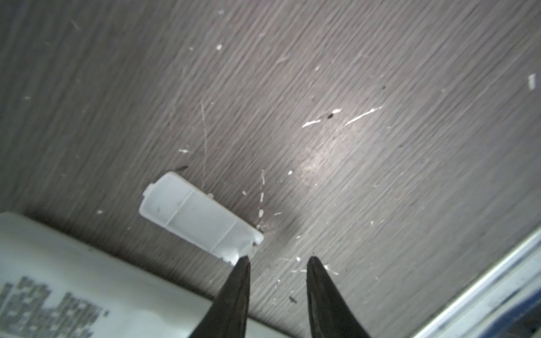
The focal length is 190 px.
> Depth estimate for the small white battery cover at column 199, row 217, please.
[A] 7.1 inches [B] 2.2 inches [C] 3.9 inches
[C] 3.9 inches
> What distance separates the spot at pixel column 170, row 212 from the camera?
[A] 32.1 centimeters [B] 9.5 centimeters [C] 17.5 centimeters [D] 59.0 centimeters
[B] 9.5 centimeters
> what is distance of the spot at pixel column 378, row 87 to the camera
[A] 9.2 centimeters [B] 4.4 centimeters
[A] 9.2 centimeters
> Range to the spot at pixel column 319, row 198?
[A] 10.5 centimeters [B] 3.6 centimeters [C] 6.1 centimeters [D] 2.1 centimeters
[A] 10.5 centimeters
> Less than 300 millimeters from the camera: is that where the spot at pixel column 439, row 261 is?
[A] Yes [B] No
[A] Yes
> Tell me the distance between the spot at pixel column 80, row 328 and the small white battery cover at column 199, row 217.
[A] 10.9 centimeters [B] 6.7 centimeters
[B] 6.7 centimeters
